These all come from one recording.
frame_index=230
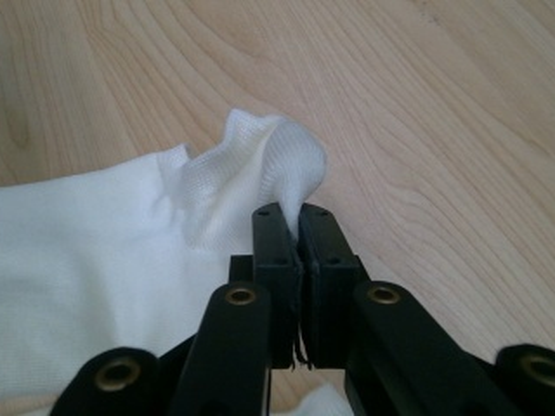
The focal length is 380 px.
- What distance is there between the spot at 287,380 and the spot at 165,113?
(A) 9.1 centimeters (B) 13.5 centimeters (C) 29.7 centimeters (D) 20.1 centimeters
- (B) 13.5 centimeters
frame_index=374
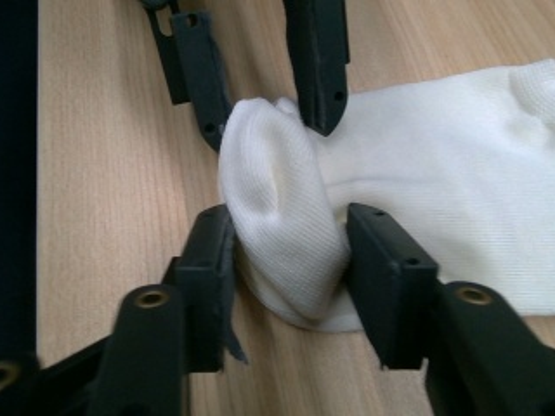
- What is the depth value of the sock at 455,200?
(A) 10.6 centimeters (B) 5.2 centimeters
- (A) 10.6 centimeters
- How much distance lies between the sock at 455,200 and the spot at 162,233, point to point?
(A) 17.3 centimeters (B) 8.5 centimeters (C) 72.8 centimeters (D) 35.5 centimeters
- (B) 8.5 centimeters
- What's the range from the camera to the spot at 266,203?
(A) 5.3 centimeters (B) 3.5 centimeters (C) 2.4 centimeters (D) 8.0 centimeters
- (D) 8.0 centimeters
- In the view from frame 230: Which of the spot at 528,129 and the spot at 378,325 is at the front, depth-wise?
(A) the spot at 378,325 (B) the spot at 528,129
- (A) the spot at 378,325
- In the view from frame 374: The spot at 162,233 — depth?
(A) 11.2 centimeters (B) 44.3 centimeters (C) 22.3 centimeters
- (A) 11.2 centimeters
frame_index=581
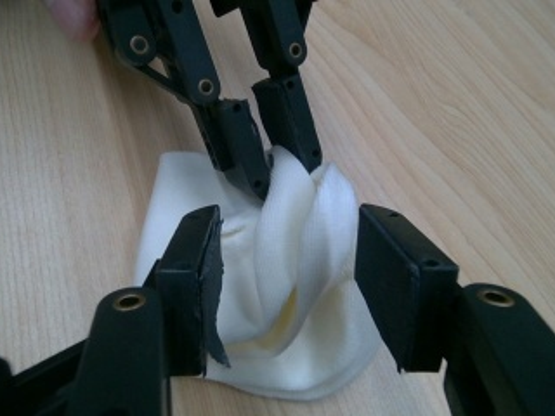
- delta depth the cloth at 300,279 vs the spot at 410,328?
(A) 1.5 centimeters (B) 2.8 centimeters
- (B) 2.8 centimeters
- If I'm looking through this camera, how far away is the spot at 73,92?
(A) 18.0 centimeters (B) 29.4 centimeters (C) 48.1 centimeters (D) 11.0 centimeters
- (A) 18.0 centimeters
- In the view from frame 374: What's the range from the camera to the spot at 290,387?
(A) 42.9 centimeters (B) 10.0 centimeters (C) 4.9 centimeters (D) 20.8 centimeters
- (B) 10.0 centimeters
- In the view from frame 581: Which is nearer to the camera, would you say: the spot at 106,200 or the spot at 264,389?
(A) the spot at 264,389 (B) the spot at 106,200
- (A) the spot at 264,389
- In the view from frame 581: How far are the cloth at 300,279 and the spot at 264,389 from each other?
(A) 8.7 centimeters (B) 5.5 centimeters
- (B) 5.5 centimeters
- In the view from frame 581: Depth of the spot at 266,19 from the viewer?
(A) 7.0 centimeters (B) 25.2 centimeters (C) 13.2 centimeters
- (C) 13.2 centimeters
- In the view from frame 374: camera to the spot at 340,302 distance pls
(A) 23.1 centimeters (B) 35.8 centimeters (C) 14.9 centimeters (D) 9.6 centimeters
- (D) 9.6 centimeters
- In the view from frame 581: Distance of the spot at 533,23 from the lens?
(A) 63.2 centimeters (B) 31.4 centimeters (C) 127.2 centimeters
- (B) 31.4 centimeters
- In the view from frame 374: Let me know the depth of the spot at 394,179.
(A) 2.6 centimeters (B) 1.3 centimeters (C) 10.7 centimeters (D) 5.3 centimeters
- (C) 10.7 centimeters
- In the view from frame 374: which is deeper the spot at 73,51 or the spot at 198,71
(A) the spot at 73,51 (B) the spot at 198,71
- (A) the spot at 73,51
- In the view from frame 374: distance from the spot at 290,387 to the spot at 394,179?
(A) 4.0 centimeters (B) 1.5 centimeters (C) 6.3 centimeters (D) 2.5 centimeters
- (C) 6.3 centimeters
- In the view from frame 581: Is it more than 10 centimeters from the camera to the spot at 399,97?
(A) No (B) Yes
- (B) Yes
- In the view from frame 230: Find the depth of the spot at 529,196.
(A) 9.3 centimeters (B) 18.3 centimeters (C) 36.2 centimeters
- (B) 18.3 centimeters
